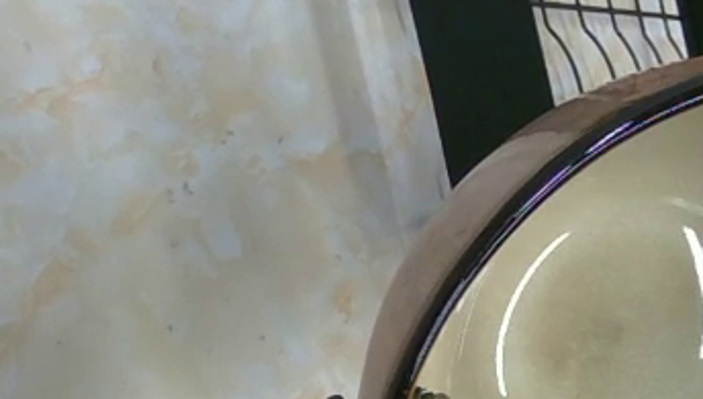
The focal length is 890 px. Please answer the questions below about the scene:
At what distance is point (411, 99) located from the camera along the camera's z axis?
1.237ft

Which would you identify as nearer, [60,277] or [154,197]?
[60,277]

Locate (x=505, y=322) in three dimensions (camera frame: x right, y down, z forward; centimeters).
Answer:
(2.9, 2.3, 16.4)

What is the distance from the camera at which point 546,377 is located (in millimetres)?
168

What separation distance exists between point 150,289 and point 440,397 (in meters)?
0.149

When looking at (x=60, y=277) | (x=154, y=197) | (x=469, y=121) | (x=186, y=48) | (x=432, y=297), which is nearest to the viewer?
(x=432, y=297)

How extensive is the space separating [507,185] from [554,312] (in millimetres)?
50

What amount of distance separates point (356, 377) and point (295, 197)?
69 mm

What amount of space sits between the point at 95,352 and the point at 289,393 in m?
0.072

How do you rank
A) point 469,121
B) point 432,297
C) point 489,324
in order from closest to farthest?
1. point 432,297
2. point 489,324
3. point 469,121

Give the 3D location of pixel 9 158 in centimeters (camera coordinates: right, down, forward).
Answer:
(-9.2, -1.0, 24.5)

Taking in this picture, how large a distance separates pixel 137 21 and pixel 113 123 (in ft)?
0.120

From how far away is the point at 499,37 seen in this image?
32.0 centimetres

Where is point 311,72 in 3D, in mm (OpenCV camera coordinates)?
(-14, -46, 338)

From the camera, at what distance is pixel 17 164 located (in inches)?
9.71

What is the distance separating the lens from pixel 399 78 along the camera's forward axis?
0.374 m

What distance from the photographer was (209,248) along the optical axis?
28.6 cm

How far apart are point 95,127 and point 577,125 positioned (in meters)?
0.176

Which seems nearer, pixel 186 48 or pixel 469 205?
pixel 469 205

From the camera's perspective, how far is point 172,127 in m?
0.286

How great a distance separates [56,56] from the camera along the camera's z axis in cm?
26.3

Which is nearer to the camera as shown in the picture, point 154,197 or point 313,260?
point 154,197

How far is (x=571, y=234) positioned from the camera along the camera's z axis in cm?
16.4
